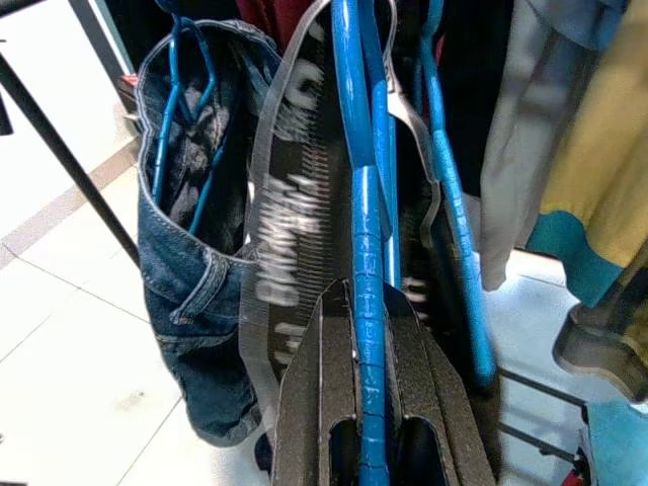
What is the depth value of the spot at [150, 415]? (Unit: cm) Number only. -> 90.6
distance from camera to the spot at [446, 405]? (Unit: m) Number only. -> 0.068
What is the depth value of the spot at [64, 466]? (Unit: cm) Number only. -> 86.7
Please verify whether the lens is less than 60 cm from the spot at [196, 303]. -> yes
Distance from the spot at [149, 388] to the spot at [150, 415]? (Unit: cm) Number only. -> 6.4
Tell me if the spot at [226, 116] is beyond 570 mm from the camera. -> no
